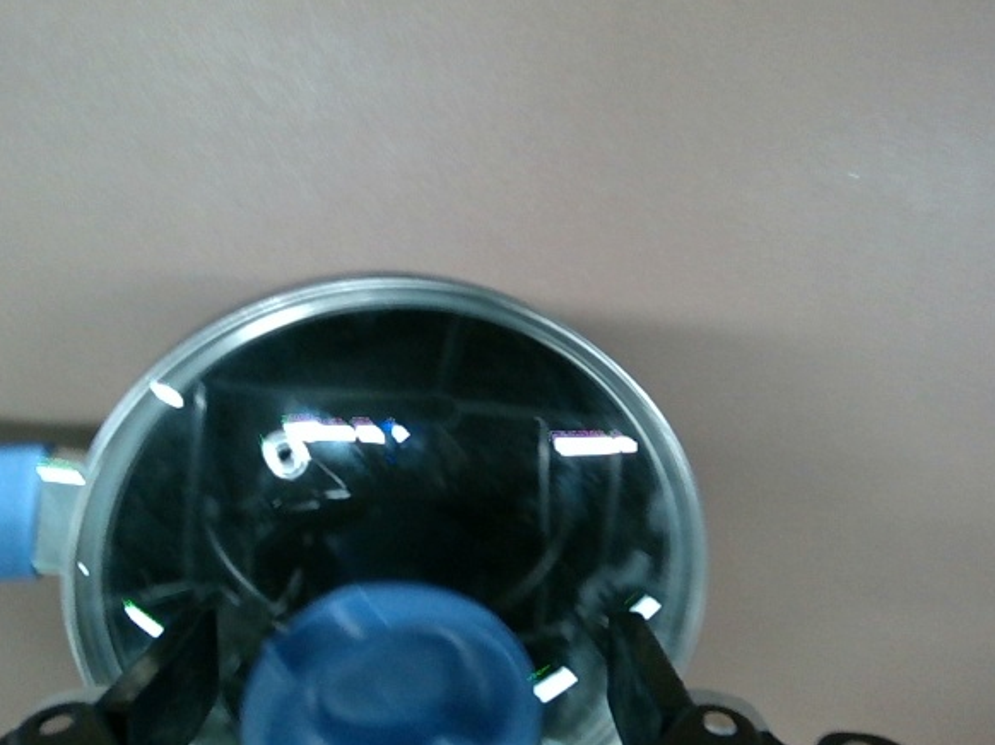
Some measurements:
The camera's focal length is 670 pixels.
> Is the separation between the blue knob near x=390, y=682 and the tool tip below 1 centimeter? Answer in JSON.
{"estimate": false}
